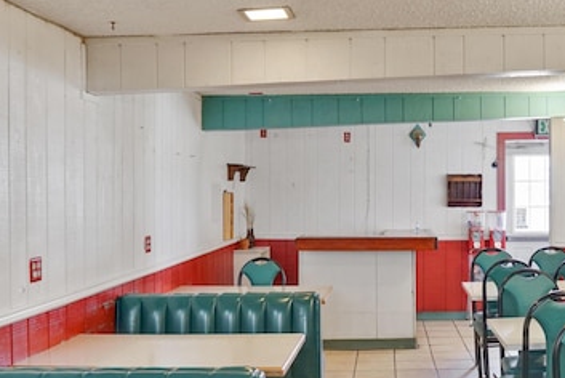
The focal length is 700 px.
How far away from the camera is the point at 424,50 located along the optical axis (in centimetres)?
367

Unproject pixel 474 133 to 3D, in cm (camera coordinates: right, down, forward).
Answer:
(227, -65, 812)

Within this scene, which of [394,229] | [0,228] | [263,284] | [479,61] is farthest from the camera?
[394,229]

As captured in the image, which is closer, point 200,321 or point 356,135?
point 200,321

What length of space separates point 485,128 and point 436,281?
188 centimetres

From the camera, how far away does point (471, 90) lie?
19.0ft

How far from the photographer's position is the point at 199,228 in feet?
19.9

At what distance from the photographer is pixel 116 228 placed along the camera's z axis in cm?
418

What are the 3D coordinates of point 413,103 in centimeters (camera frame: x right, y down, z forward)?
(118, -77, 620)

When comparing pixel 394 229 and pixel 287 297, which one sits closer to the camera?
pixel 287 297

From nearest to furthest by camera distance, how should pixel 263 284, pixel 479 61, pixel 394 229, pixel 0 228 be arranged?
pixel 0 228, pixel 479 61, pixel 263 284, pixel 394 229

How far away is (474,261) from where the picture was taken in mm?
5822

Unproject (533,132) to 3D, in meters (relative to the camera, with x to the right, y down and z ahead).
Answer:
(2.96, -0.67, 8.05)

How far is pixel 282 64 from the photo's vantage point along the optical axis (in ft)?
12.4

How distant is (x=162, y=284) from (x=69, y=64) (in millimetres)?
1840

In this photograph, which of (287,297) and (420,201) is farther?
(420,201)

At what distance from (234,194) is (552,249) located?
338 centimetres

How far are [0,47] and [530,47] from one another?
101 inches

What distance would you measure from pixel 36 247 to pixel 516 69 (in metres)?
2.55

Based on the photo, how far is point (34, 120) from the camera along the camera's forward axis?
3287 millimetres

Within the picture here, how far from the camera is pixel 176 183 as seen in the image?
5.44 m

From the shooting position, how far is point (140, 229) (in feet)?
15.0

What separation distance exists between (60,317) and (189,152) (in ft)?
8.52
